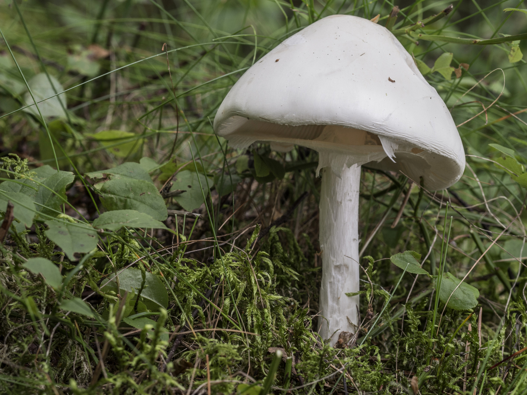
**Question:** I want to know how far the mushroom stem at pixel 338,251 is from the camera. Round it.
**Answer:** Depth: 19 cm.

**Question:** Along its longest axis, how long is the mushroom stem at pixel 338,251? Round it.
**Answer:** I'd say 8 cm.

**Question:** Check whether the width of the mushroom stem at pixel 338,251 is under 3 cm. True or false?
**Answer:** true

